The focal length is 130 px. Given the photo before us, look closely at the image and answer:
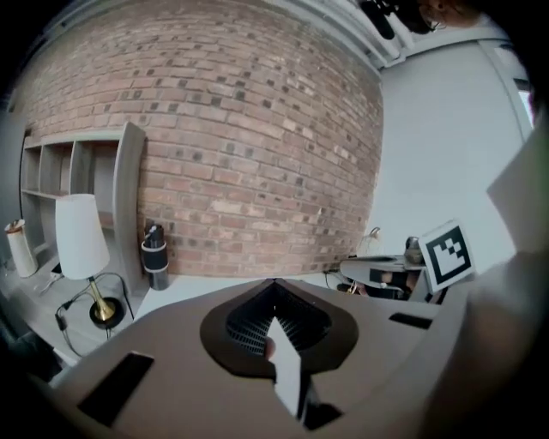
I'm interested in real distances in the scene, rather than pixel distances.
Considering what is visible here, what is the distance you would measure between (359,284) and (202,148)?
0.600 meters

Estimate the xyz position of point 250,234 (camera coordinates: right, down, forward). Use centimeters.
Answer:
(-9.7, 7.8, 56.1)

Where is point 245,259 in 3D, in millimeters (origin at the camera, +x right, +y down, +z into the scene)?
(-123, 200, 581)

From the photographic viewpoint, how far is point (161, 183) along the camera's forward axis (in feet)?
1.282

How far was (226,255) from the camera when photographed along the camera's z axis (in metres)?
0.546

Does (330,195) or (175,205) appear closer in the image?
(175,205)

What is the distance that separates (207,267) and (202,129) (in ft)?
1.875

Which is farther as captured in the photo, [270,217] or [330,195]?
[330,195]

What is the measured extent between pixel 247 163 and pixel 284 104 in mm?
326

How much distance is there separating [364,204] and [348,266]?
84.8cm

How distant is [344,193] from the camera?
70.5 cm

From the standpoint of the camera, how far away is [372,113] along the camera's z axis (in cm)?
65.4

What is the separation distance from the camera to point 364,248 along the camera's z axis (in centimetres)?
46.9

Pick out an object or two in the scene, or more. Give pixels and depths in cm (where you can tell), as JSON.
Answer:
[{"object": "brick wall", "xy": [249, 145], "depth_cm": 47.0}, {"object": "white lamp", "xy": [82, 236]}]

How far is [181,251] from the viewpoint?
1.547 ft

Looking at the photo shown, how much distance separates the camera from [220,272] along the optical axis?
0.551 metres

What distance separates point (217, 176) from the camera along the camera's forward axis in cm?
45.9

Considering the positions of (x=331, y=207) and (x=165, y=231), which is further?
(x=331, y=207)
